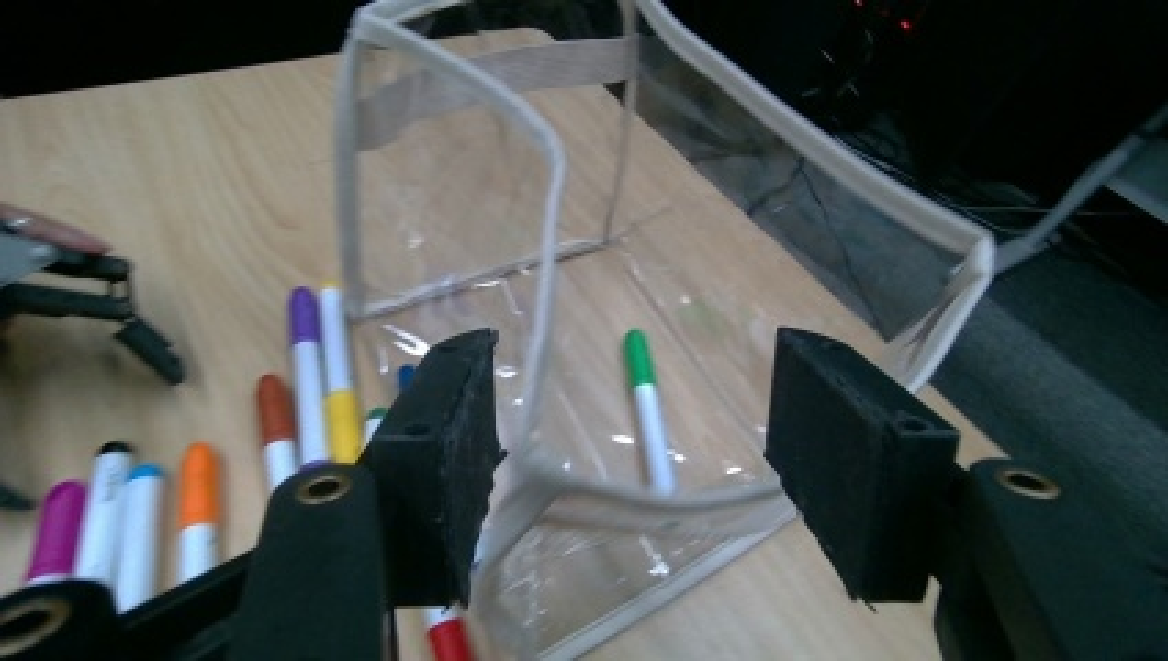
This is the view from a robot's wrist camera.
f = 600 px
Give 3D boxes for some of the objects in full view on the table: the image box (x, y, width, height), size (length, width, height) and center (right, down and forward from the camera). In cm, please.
orange marker: [179, 441, 41, 143]; [6.6, 1.6, 1.6]; [-19.0, 8.9, 29.4] cm
blue marker: [113, 463, 52, 148]; [6.8, 1.6, 1.6]; [-21.0, 9.9, 28.2] cm

